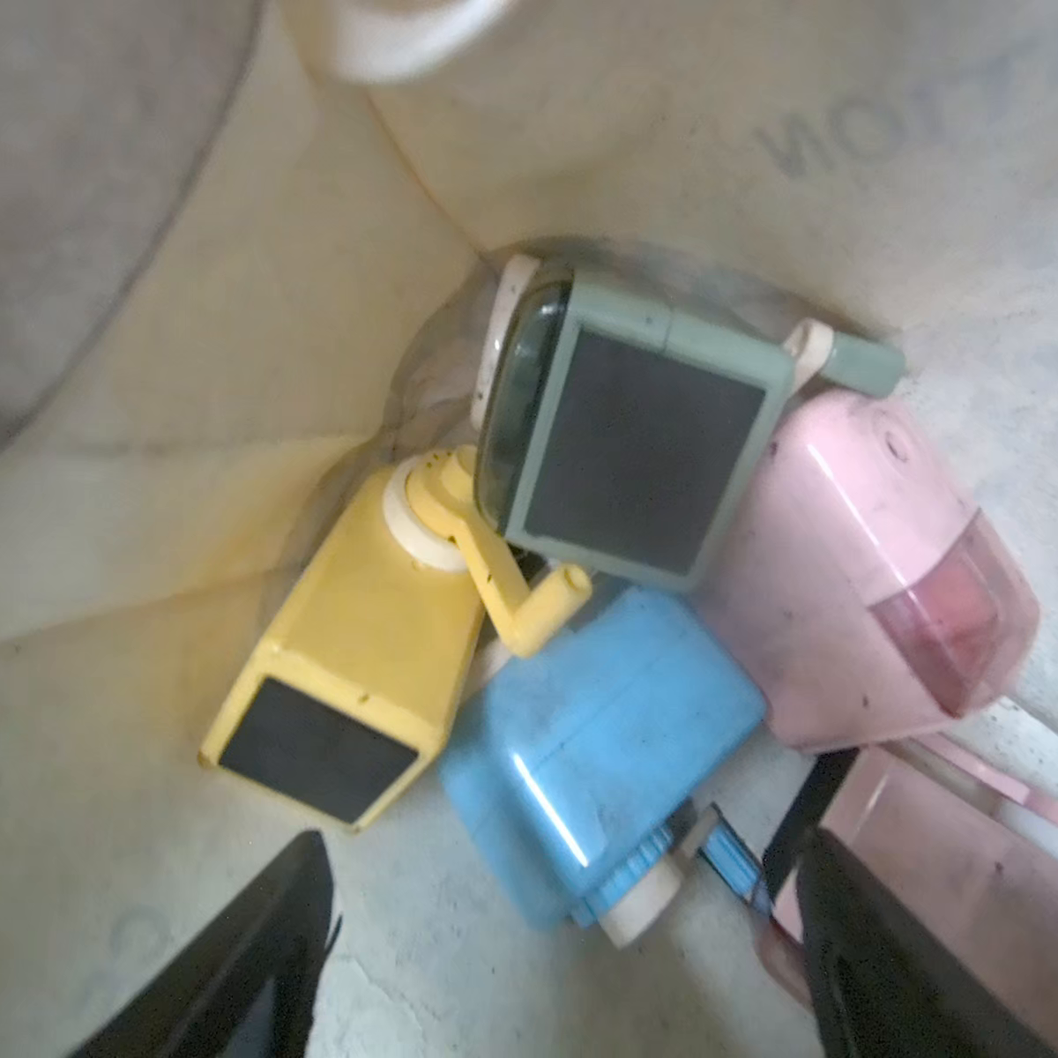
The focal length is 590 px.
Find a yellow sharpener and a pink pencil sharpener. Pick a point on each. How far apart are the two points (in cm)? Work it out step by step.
Yellow sharpener: at (331, 725), depth ~ 13.0 cm
Pink pencil sharpener: at (867, 600), depth ~ 14.2 cm
Gap across the image ~ 12.6 cm
Depth gap = 14.2 - 13.0 = 1.2 cm
Distance = sqrt(gap across the image**2 + depth gap**2) = sqrt(12.6**2 + 1.2**2) = 12.7 cm
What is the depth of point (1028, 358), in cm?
14.4
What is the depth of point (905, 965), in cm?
6.7
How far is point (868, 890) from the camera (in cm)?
7.8
